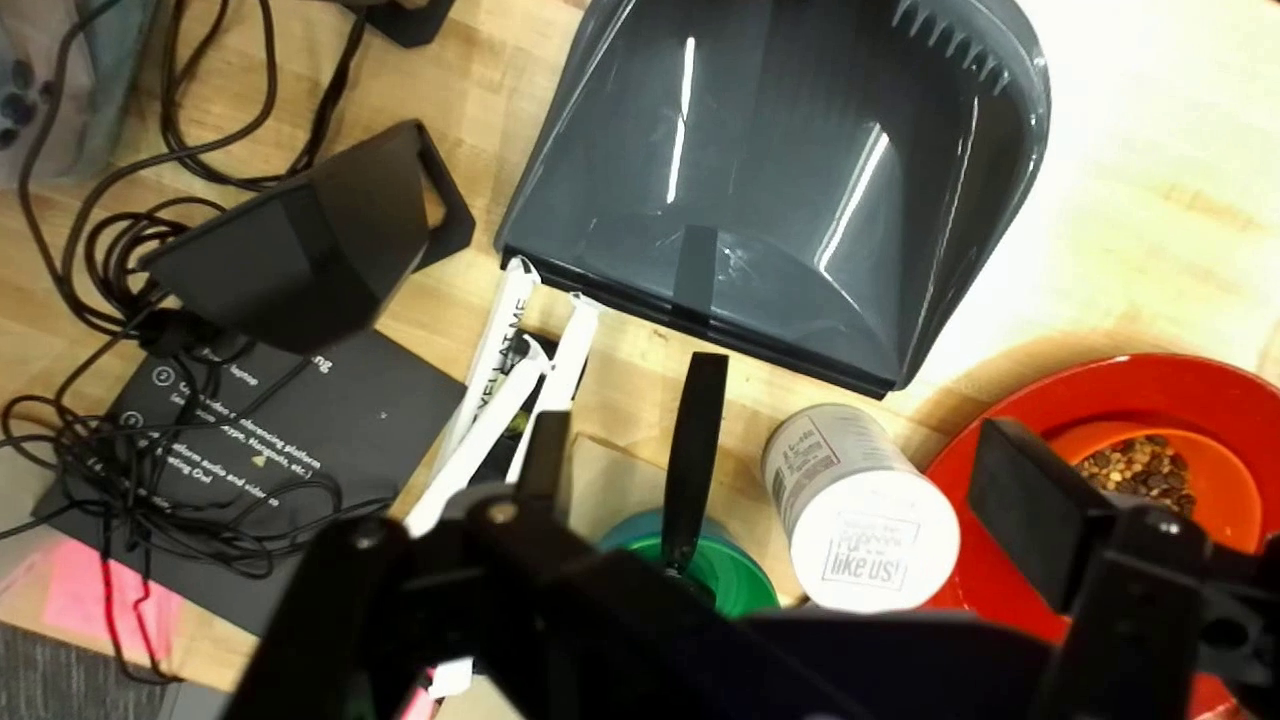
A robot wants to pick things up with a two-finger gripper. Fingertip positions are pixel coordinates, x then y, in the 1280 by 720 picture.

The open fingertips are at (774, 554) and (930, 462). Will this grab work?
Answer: Yes

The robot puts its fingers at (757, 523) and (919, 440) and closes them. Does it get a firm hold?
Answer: Yes

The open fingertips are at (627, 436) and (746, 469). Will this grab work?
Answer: Yes

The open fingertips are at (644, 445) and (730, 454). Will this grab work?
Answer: Yes

